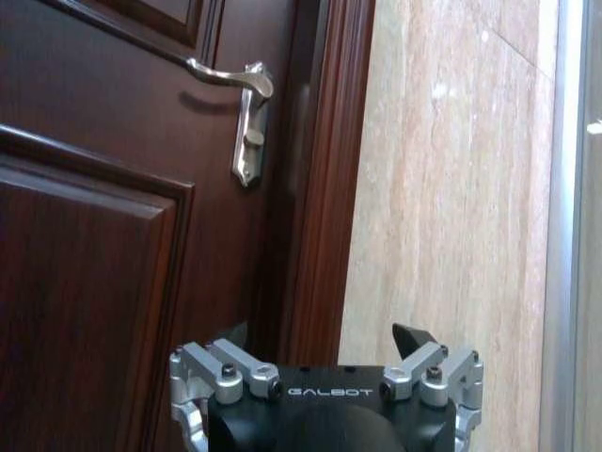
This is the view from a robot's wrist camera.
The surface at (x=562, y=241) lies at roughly 0.60m from the camera.
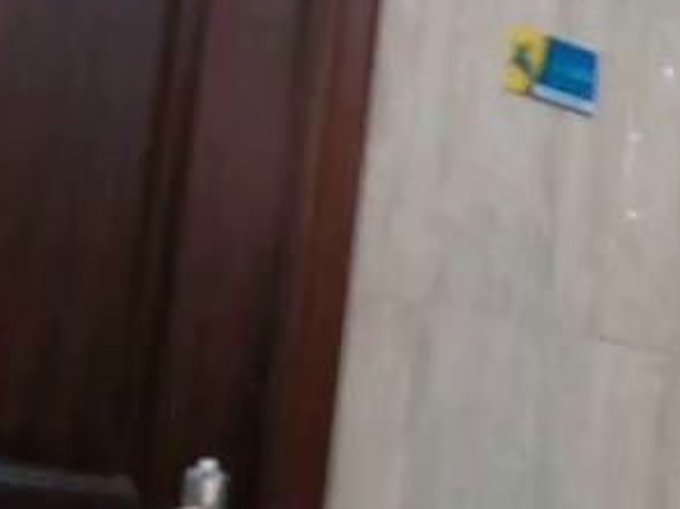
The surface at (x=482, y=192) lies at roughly 0.86m from the camera.
